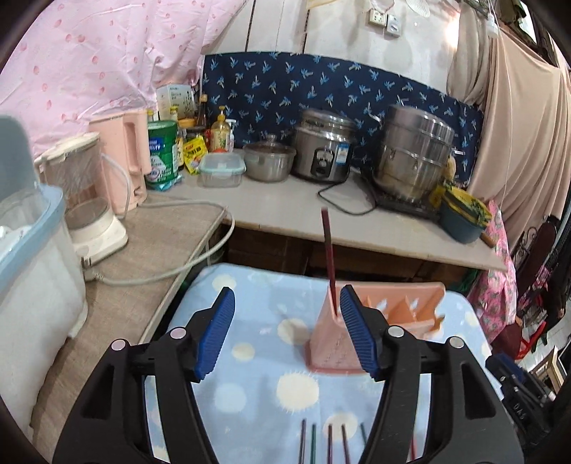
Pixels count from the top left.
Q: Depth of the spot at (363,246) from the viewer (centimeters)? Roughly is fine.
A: Approx. 54 centimeters.
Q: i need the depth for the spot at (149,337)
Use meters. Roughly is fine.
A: Approx. 0.24 meters.
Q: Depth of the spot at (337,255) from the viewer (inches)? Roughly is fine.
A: Approx. 27 inches.
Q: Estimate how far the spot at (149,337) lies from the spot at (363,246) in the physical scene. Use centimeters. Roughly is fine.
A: Approx. 50 centimeters.
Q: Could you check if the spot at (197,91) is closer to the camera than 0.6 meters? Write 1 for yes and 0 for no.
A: 0
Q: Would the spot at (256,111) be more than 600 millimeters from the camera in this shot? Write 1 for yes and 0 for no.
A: 1
